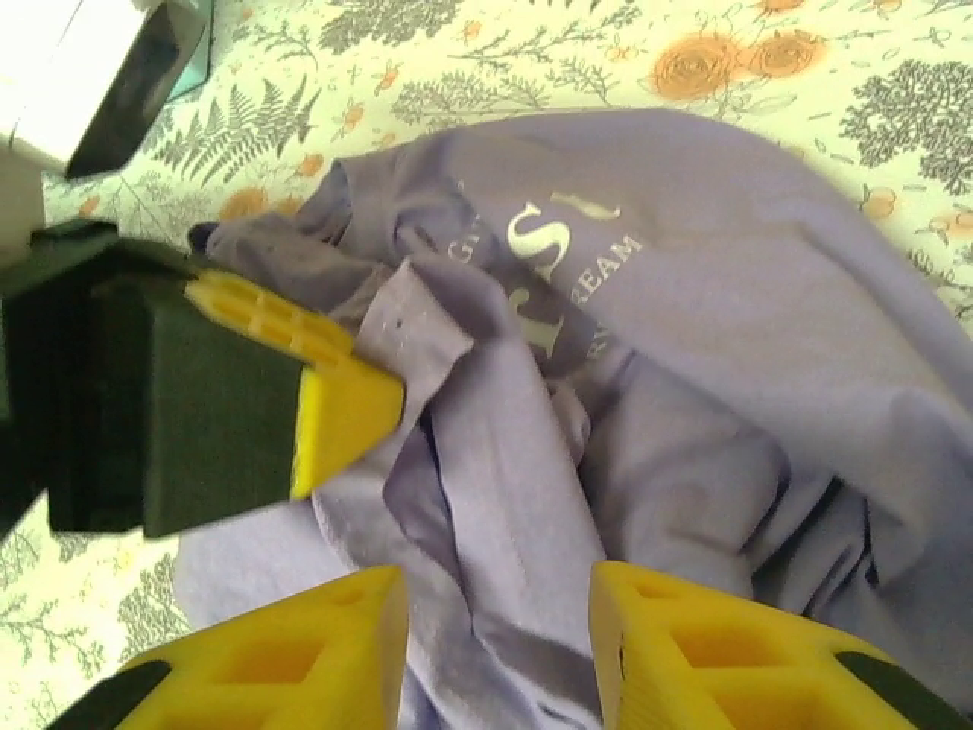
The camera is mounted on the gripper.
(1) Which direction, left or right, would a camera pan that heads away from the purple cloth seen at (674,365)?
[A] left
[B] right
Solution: A
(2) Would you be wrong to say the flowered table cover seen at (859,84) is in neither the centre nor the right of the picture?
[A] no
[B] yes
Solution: B
